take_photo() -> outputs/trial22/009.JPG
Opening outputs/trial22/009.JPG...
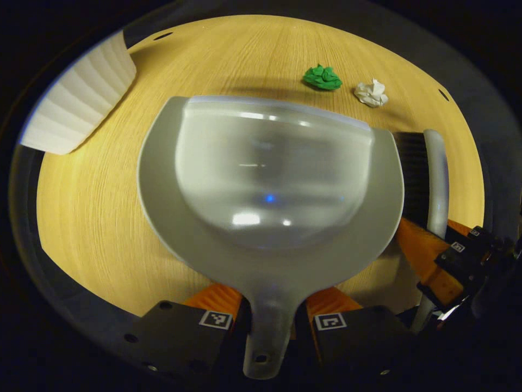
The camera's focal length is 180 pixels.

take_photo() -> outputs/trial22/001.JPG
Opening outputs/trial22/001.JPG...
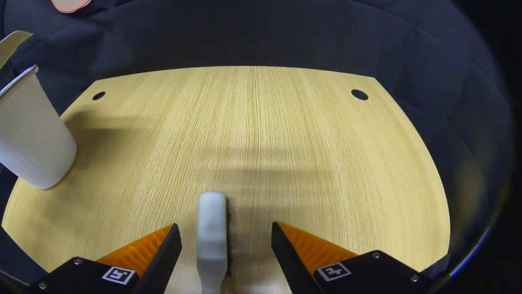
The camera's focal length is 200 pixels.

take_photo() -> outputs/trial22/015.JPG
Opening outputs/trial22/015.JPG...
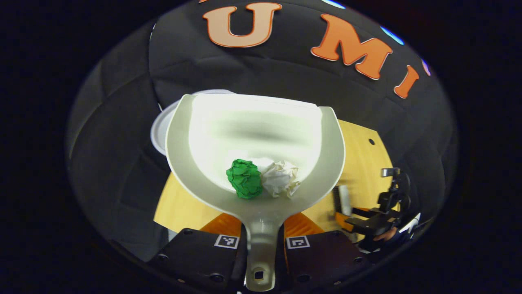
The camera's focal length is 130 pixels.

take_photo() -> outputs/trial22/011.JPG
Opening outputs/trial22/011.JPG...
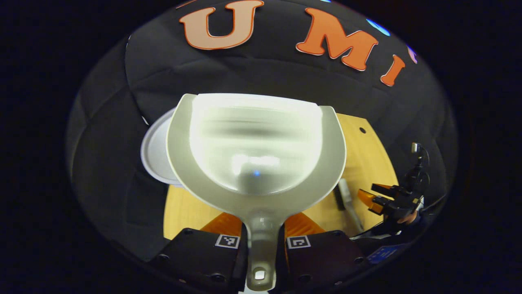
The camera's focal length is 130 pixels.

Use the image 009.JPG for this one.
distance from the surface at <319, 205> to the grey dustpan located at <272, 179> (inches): 2
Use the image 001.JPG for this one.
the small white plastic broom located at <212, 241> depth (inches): 7
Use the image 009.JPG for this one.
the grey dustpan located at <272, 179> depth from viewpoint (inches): 5
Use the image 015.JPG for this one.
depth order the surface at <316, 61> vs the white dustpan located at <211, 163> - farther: surface at <316, 61>
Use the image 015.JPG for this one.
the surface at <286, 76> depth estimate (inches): 13
